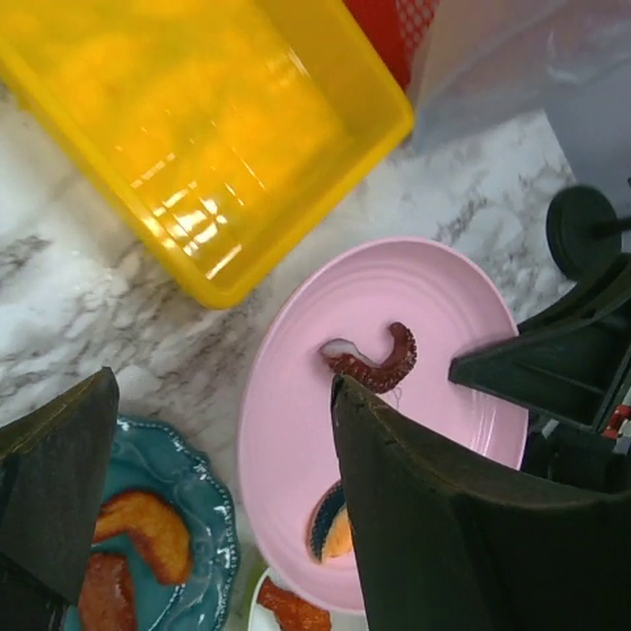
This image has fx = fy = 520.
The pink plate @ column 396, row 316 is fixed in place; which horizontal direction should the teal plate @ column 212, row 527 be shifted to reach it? right
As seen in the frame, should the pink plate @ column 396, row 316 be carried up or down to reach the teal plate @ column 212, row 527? down
